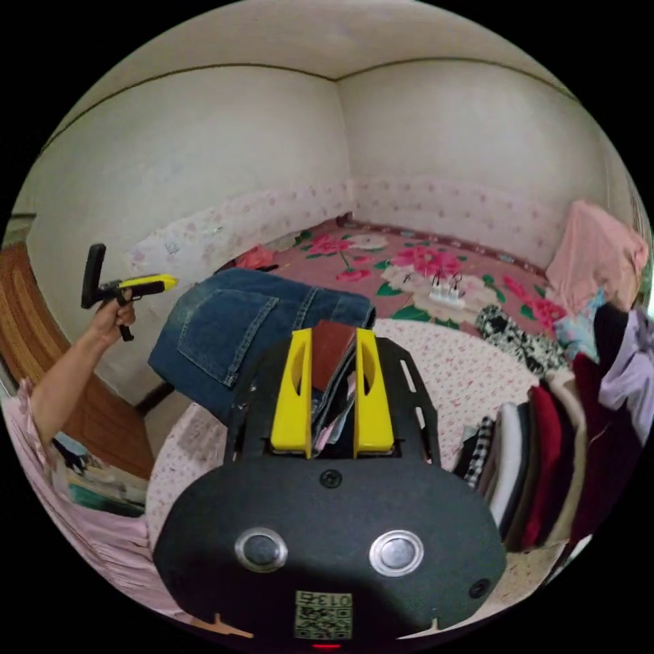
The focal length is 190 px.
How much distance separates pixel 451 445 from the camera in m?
0.338

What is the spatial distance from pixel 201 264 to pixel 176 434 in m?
1.376

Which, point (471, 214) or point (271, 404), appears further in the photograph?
point (471, 214)

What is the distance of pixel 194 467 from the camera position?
35.6 cm

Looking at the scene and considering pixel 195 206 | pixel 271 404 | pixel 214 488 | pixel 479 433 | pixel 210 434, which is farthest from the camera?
pixel 195 206

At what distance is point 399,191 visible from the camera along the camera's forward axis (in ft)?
4.599

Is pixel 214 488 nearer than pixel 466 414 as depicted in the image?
Yes

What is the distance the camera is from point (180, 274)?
121.7 cm

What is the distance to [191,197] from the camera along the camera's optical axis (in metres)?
1.002

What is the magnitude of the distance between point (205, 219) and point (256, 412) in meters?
1.707

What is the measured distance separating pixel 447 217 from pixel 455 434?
168.1cm

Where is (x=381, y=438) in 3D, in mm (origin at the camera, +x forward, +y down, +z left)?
(60, 38, -20)

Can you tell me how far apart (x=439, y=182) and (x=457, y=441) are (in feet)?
5.882

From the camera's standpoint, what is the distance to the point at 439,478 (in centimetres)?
4.1

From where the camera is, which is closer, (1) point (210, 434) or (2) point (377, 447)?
(2) point (377, 447)

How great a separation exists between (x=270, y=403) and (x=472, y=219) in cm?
184.5

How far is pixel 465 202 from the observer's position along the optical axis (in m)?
1.060

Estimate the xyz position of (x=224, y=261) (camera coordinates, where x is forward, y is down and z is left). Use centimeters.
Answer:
(144.9, -61.9, 87.7)

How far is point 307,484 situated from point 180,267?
172.0cm

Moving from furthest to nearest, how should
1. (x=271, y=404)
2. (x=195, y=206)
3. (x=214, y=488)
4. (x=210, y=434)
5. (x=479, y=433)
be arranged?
(x=195, y=206), (x=210, y=434), (x=479, y=433), (x=271, y=404), (x=214, y=488)

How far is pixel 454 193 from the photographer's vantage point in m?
1.082

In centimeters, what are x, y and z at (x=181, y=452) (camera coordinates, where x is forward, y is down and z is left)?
(38.4, 34.3, 41.2)

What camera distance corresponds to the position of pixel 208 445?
404mm
